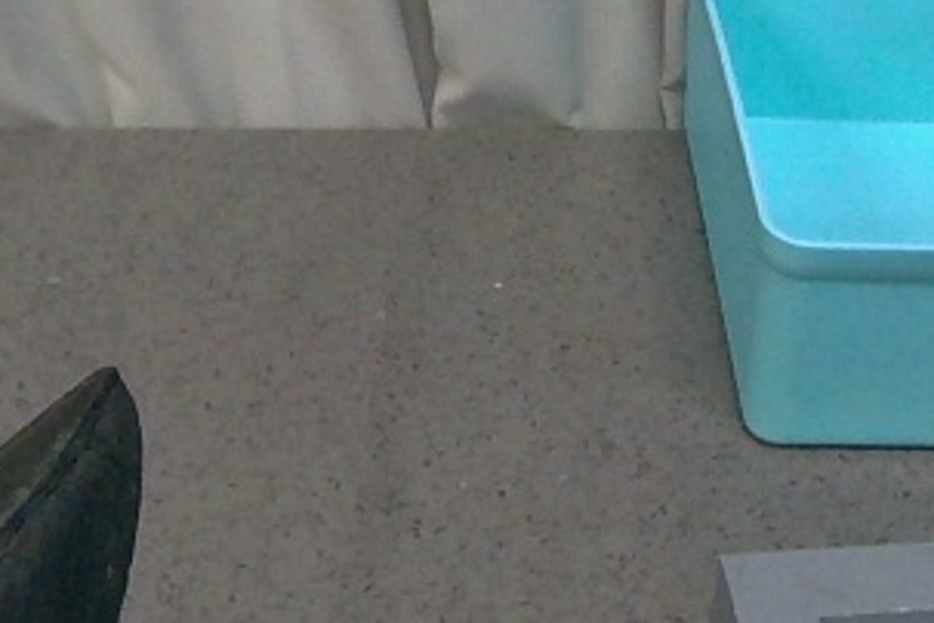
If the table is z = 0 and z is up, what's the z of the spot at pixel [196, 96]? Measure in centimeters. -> 1.6 centimeters.
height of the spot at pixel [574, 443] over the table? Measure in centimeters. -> 0.0 centimeters.
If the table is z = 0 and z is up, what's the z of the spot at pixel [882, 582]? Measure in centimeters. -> 7.8 centimeters.
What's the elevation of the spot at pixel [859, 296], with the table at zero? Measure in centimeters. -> 8.5 centimeters.
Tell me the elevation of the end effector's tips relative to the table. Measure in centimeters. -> 26.1 centimeters.
